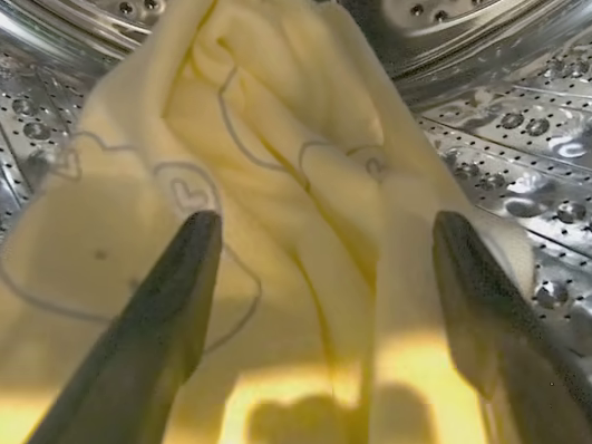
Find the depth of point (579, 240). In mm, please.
246 millimeters
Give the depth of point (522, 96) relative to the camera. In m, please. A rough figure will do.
0.29 meters
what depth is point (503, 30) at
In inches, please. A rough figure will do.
12 inches
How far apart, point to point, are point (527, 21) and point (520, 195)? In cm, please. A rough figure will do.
10 centimeters
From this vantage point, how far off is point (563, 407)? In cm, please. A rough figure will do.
7 centimeters
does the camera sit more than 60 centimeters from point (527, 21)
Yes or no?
no
